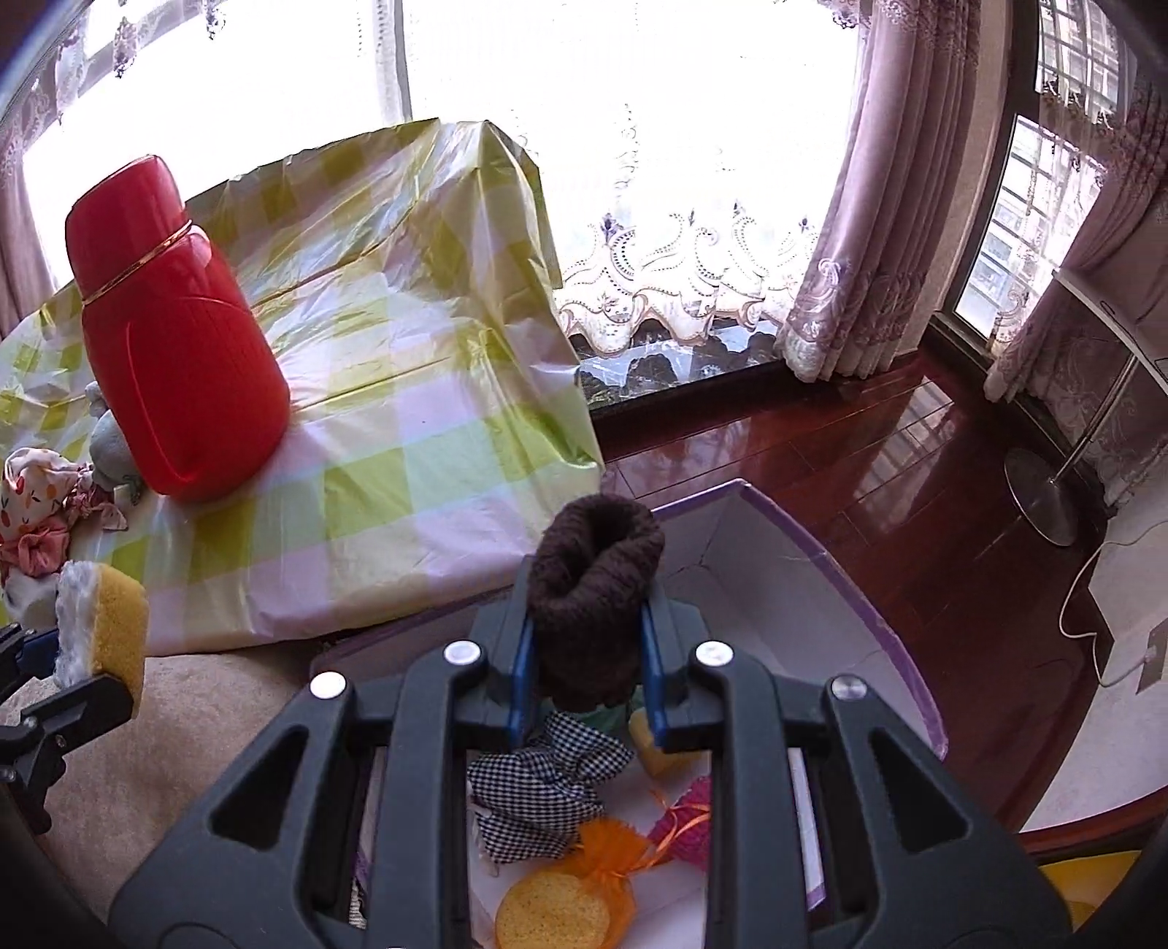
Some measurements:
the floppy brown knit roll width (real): 1.0 in
